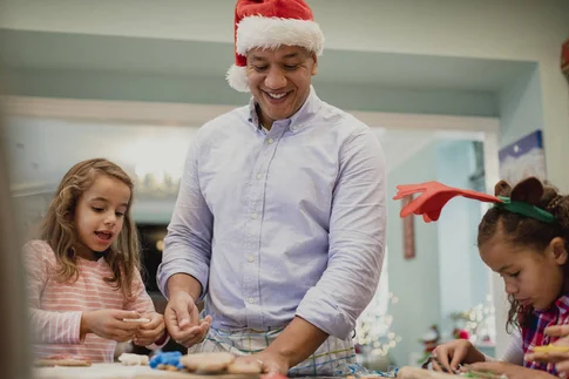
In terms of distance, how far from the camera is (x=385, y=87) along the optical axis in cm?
333

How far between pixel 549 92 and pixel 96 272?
226 cm

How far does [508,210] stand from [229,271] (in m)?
0.49

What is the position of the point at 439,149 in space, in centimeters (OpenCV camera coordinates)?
(133, -34, 581)

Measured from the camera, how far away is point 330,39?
9.33 ft

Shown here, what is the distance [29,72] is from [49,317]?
1.99m

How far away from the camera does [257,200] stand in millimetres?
1182

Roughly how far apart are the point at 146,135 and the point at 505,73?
3.18 metres

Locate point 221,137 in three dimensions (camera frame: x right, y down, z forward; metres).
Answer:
(-0.12, -0.10, 1.30)

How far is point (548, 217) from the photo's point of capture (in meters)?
1.12

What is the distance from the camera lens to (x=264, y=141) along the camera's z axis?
1.25 meters

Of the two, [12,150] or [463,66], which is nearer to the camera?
[12,150]

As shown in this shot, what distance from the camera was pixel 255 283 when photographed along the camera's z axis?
1155 mm

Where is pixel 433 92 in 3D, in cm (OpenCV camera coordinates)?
(74, -49, 339)

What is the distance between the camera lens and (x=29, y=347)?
0.33m

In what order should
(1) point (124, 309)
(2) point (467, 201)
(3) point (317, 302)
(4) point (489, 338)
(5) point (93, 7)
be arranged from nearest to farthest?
(3) point (317, 302), (1) point (124, 309), (5) point (93, 7), (4) point (489, 338), (2) point (467, 201)

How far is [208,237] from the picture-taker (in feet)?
4.36

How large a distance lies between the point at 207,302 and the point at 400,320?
5.56 meters

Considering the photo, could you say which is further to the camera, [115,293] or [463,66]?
[463,66]

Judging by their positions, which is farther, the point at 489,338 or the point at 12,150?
the point at 489,338

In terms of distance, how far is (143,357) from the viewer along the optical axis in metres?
0.79

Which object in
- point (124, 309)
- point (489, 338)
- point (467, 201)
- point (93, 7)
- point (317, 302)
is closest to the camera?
point (317, 302)

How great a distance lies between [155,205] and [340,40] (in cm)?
474
